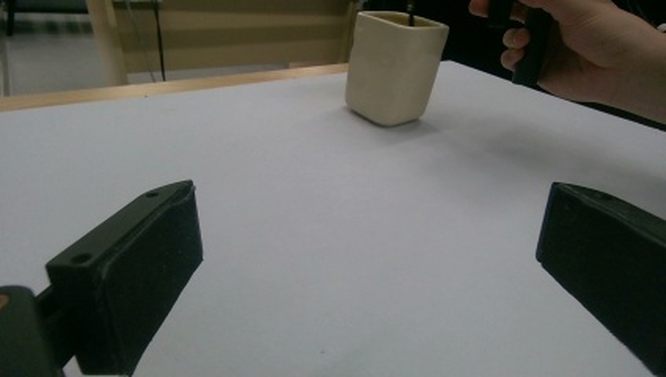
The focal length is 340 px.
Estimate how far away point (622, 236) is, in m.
0.070
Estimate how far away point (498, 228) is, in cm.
26.2
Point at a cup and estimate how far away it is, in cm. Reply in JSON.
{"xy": [396, 49], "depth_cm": 33.7}
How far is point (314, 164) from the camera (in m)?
0.306
